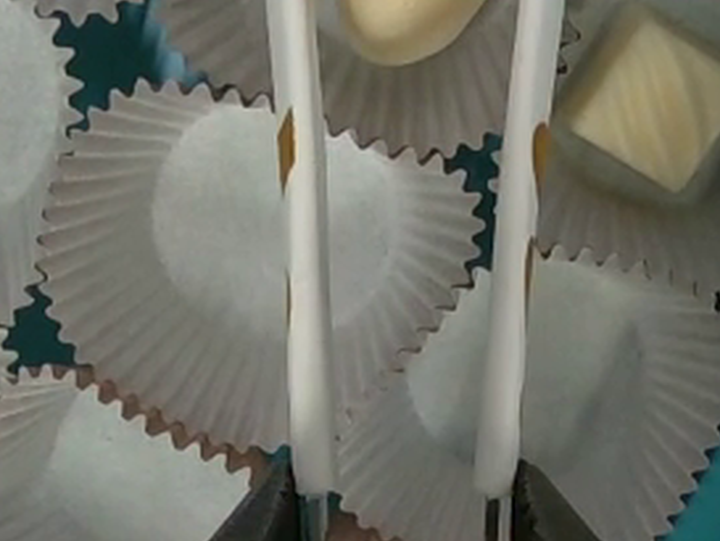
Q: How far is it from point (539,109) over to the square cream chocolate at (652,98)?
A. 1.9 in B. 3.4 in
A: A
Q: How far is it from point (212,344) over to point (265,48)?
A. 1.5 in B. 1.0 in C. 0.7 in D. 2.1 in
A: D
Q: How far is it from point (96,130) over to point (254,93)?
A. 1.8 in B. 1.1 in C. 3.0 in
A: B
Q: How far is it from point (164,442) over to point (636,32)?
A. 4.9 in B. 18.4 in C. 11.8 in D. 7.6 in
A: A
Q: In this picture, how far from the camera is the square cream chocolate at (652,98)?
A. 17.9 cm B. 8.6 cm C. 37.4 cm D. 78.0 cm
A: A
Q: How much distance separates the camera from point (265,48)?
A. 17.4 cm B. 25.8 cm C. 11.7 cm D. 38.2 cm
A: A
